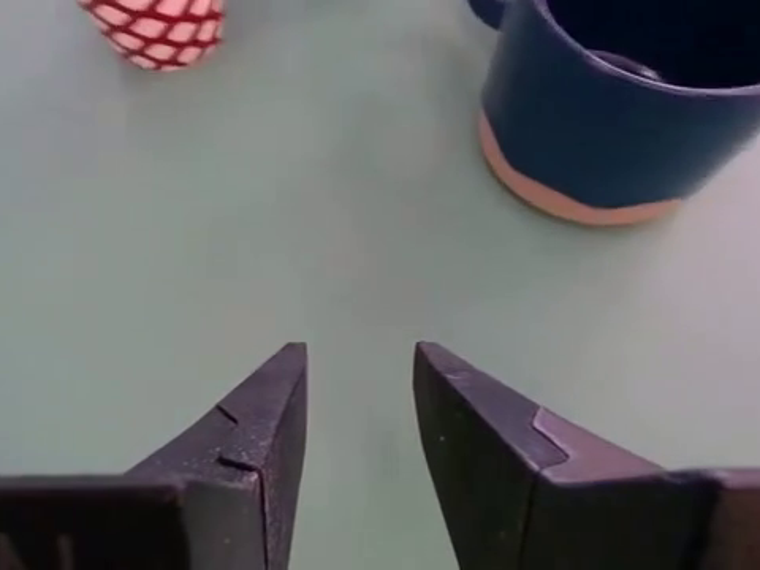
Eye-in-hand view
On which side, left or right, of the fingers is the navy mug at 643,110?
right
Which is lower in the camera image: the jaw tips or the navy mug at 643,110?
the jaw tips
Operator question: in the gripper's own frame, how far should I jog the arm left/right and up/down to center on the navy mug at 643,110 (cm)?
right 9.2, up 5.1
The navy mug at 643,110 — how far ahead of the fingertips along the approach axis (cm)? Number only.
7.9
